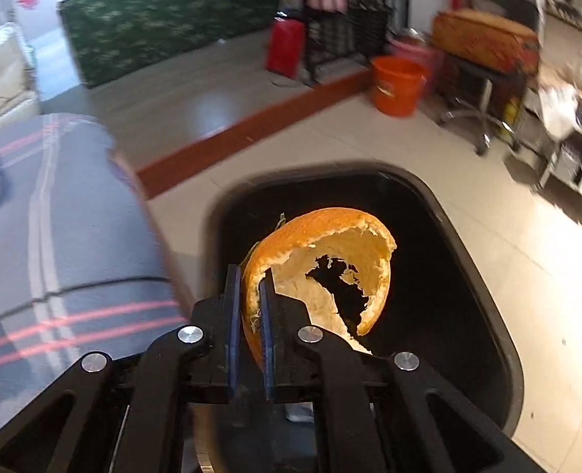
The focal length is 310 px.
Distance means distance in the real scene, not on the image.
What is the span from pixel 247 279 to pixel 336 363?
0.05 metres

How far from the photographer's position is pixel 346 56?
1.50 m

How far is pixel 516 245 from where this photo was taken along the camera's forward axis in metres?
0.92

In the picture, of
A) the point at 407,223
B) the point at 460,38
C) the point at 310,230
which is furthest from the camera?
the point at 460,38

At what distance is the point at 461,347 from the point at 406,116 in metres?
1.51

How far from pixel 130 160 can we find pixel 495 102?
182.9cm

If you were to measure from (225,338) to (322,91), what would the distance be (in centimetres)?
156.2

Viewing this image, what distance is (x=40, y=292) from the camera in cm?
15.3

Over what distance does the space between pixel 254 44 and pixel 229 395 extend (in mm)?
2418

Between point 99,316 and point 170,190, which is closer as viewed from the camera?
point 99,316

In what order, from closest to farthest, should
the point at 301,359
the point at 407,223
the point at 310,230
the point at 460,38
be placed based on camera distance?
the point at 301,359, the point at 310,230, the point at 407,223, the point at 460,38

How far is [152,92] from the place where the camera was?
153.3 centimetres

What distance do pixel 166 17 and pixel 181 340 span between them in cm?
245.2

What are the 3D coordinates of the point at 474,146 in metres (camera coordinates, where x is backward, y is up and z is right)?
(-1.295, 0.404, 0.916)

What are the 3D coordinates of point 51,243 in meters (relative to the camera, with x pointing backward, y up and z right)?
(-0.181, -0.011, -0.175)

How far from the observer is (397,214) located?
29.9 cm

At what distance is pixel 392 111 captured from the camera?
145.3 centimetres

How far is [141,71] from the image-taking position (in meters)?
1.83

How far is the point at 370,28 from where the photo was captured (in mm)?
1544

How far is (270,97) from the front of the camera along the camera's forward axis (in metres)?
1.37

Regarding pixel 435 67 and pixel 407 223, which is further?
pixel 435 67

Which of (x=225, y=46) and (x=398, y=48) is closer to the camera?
(x=398, y=48)

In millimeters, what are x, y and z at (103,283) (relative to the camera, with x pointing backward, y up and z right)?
(-173, -33, -119)
